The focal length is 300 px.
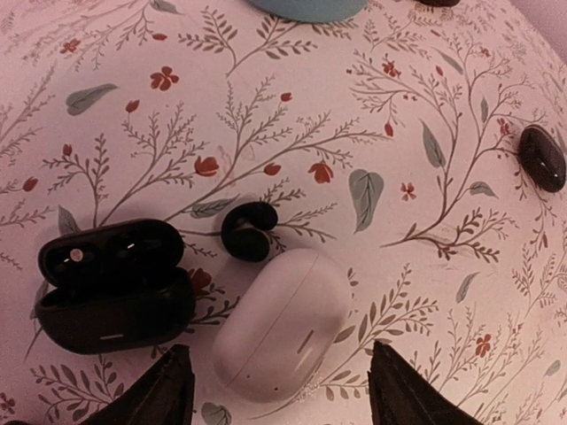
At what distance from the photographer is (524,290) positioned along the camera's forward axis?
0.15 m

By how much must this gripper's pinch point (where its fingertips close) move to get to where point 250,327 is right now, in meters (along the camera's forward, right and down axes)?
(0.008, -0.011, -0.010)

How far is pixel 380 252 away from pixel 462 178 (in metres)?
0.08

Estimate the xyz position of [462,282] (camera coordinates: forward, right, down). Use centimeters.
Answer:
(14.4, 10.1, 4.1)

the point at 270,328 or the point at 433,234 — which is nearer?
the point at 270,328

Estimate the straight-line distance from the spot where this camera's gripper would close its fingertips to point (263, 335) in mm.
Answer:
12

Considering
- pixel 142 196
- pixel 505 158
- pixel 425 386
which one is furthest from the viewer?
pixel 505 158

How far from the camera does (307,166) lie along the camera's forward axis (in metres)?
0.15

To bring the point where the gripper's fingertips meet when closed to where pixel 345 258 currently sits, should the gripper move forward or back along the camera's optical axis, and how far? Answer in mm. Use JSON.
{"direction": "forward", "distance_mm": 43}

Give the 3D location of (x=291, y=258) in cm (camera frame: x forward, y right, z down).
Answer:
(11.4, 0.4, 1.9)

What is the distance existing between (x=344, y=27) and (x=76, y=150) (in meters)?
0.19

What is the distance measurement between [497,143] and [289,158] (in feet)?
0.53

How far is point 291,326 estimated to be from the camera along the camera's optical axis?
10.2cm

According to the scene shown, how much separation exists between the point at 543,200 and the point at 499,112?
0.08 metres

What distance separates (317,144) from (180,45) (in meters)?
0.10

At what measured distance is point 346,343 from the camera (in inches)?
4.95

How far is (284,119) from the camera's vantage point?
0.15 m

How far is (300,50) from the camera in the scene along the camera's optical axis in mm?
169

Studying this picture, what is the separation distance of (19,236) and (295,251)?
136 millimetres

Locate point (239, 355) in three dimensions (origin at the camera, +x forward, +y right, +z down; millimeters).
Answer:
(97, -14, 52)

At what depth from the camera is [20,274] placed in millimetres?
107

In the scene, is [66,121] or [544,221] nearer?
[66,121]

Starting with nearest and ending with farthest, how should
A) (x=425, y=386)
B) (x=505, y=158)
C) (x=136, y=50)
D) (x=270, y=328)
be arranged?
(x=425, y=386) < (x=270, y=328) < (x=136, y=50) < (x=505, y=158)

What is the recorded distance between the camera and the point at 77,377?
100 millimetres

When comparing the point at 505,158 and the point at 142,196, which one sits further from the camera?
the point at 505,158

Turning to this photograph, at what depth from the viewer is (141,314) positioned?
9.3 cm

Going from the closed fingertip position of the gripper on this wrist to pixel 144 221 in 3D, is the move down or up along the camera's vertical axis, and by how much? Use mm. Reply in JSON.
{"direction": "up", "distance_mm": 47}
